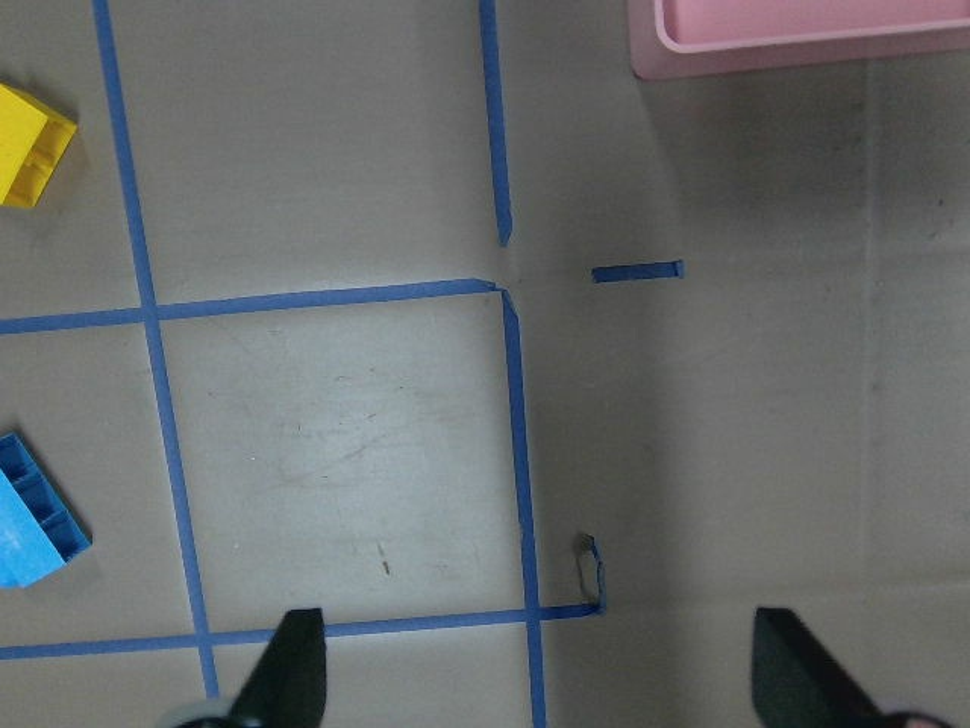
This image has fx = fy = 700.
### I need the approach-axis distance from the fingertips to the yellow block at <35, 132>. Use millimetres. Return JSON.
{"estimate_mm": 278}

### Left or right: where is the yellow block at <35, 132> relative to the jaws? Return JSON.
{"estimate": "left"}

